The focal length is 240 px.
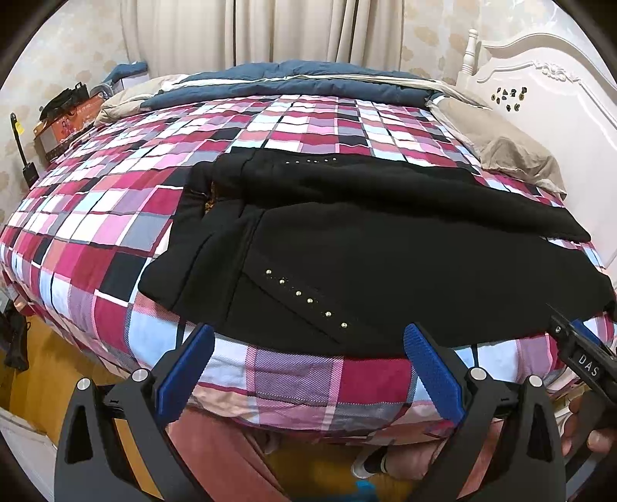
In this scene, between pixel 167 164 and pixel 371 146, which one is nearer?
pixel 167 164

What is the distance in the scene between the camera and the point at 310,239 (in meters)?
0.223

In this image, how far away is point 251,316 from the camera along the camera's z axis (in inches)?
7.10

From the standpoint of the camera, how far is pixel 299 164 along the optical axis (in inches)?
9.77

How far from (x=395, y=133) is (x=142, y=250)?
0.582 m

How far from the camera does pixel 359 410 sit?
16.5 centimetres

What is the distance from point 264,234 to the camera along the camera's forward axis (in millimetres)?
217

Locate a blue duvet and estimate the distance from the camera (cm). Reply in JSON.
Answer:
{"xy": [301, 81], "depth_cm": 70.1}

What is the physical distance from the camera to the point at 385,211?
10.18 inches

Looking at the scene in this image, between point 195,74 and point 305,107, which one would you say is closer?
point 305,107

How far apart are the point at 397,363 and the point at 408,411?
5.3cm

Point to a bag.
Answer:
(62, 112)

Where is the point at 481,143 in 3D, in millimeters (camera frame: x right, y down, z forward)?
(438, -291, 428)

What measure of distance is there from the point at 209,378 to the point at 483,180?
571mm

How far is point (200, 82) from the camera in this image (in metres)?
0.703

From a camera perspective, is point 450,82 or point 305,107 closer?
point 305,107

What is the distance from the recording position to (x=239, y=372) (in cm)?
16.9

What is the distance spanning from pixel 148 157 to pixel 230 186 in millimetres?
299

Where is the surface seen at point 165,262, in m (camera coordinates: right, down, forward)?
(-0.122, 0.003, 0.176)
